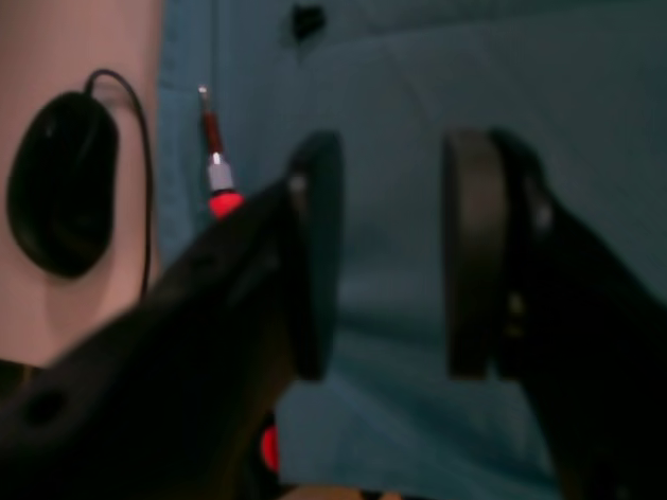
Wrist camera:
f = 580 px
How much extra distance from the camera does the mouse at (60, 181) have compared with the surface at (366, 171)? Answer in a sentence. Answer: The extra depth of the mouse at (60, 181) over the surface at (366, 171) is 3.5in.
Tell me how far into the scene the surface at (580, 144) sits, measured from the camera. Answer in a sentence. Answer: The surface at (580, 144) lies at roughly 7.6in from the camera.
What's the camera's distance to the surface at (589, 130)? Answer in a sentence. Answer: The camera sees the surface at (589, 130) at a depth of 7.5in.
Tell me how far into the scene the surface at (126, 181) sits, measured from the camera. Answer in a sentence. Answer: The surface at (126, 181) sits 13.5in from the camera.
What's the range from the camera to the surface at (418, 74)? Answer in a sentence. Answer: The surface at (418, 74) has a depth from the camera of 9.1in.
